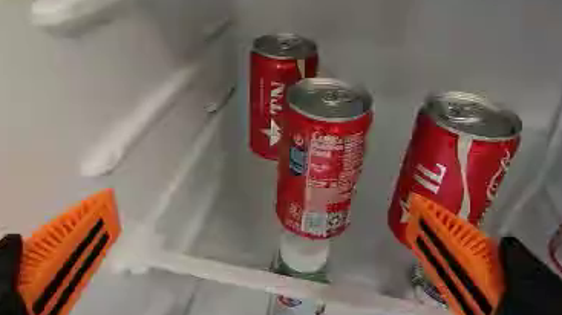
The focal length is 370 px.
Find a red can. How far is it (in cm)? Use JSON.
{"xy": [330, 110], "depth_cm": 21.7}
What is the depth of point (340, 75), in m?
0.44
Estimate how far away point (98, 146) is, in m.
0.21
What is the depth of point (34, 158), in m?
0.16
